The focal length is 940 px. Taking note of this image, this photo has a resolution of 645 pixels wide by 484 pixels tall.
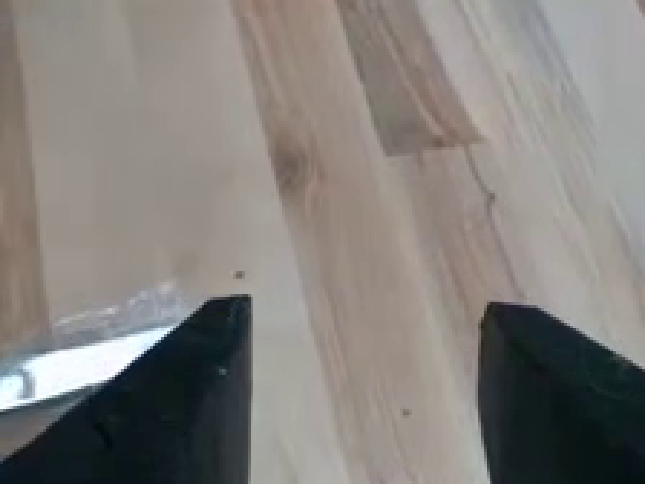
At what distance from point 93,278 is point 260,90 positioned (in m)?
0.10

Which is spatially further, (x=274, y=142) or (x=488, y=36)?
(x=488, y=36)

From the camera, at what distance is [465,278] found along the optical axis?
342 mm

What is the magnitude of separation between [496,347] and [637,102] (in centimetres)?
31.4

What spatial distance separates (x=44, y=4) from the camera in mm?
372

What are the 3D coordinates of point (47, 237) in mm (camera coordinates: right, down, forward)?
(-98, -2, 329)

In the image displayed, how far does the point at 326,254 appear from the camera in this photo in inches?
13.36

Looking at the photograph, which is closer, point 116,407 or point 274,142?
point 116,407

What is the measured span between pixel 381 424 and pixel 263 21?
0.17 metres

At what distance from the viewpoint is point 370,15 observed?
38.9cm

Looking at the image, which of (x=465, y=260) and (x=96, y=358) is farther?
(x=465, y=260)

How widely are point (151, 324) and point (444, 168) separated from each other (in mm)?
126

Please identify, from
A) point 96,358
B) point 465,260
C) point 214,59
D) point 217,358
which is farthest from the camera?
point 214,59

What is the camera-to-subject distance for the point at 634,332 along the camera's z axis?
1.115 feet

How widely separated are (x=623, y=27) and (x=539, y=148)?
0.08m

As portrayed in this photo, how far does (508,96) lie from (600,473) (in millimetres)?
316

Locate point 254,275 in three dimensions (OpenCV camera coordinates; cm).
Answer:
(-2.4, 1.1, 33.3)

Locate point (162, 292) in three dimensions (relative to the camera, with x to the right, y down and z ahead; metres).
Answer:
(-0.056, 0.017, 0.325)

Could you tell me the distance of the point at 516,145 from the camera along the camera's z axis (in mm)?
369

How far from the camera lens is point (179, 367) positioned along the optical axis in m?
0.09

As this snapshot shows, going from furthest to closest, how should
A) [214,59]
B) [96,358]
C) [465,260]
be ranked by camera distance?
[214,59] → [465,260] → [96,358]

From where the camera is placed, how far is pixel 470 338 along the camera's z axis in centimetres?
33.2

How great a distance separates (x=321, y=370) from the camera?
32.1 cm
